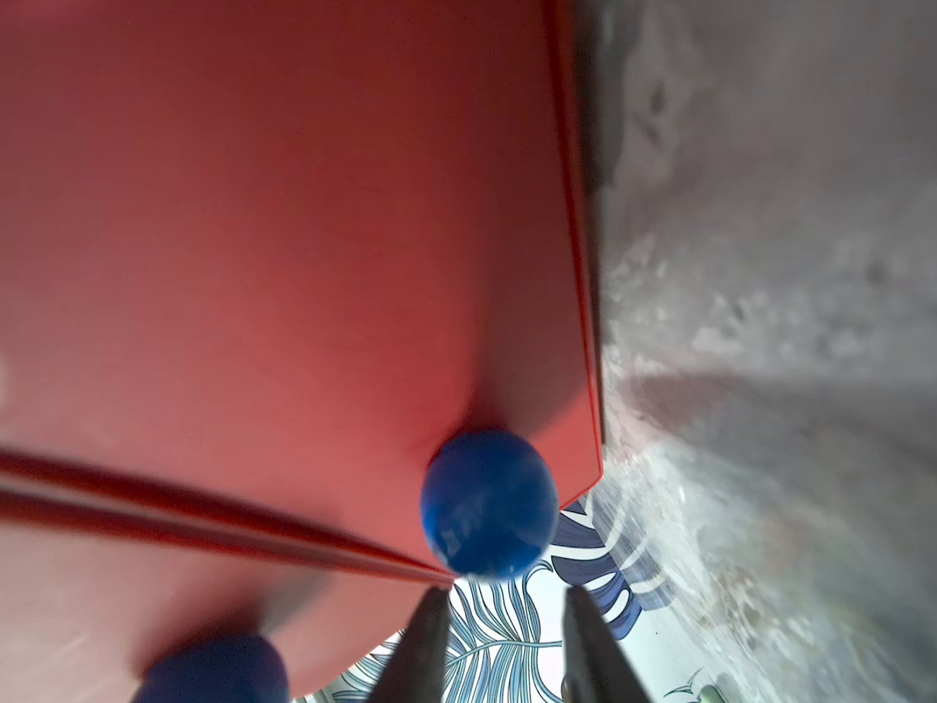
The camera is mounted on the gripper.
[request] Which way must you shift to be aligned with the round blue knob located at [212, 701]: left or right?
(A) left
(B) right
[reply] (A) left
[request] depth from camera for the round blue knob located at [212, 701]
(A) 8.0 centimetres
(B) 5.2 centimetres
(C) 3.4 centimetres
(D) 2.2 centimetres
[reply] (A) 8.0 centimetres
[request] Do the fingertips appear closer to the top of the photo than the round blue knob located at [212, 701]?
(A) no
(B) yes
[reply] (B) yes
